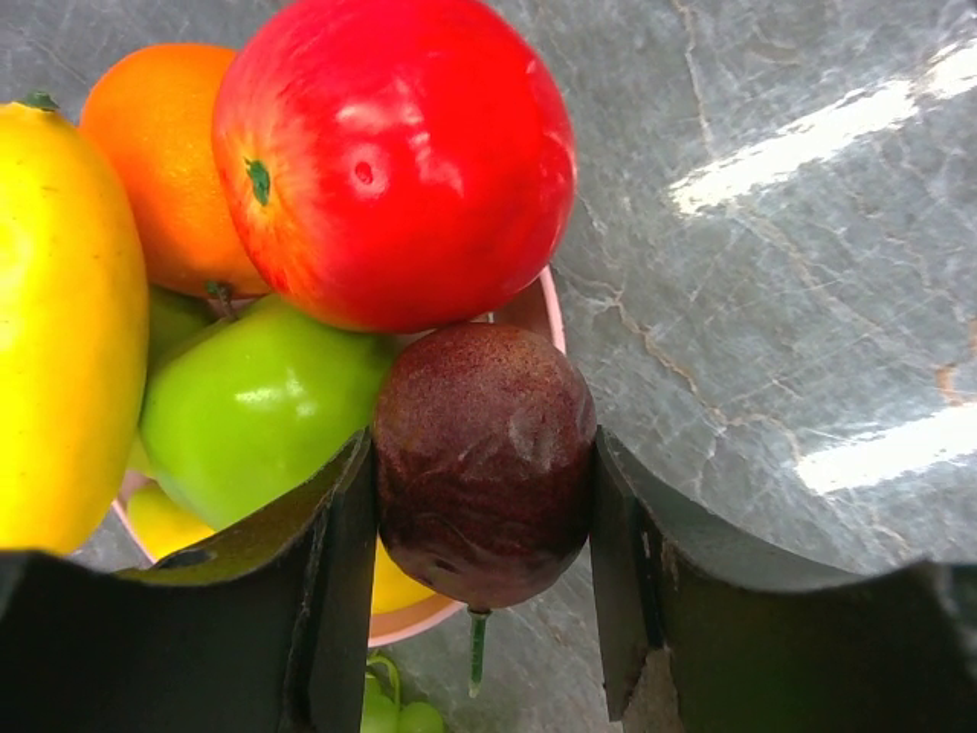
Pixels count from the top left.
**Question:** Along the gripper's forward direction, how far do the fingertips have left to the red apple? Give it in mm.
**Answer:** 24 mm

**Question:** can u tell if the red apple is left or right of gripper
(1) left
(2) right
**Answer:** 1

